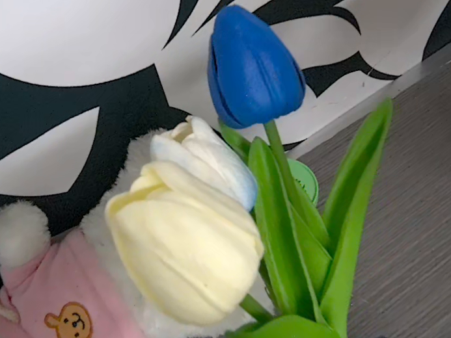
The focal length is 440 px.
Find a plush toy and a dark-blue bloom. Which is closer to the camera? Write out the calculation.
Plush toy: pixel (144, 281), depth: about 11.4 cm
Dark-blue bloom: pixel (257, 86), depth: about 14.4 cm
Comparison: 11.4 < 14.4
Closer to the camera: plush toy
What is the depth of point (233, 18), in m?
0.149
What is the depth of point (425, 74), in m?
0.533
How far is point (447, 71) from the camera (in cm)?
51.7
